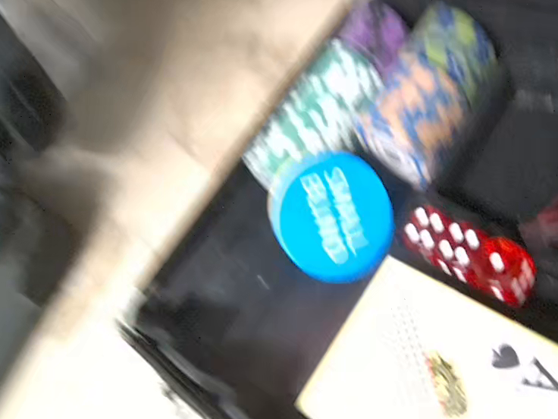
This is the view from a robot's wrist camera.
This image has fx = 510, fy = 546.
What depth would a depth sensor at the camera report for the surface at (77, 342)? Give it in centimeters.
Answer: The surface at (77, 342) is at a depth of 35.2 cm.
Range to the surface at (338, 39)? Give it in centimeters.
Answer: Seen from the camera, the surface at (338, 39) lies at a depth of 27.7 cm.
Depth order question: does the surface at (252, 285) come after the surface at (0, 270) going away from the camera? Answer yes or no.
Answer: no
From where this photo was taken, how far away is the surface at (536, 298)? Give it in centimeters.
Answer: The camera depth at the surface at (536, 298) is 18.4 cm.
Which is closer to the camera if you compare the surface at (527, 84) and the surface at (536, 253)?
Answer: Of the surface at (527, 84) and the surface at (536, 253), the shallower in depth is the surface at (536, 253).
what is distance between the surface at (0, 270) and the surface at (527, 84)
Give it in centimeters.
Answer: As the crow flies, the surface at (0, 270) to the surface at (527, 84) is 30.8 cm.
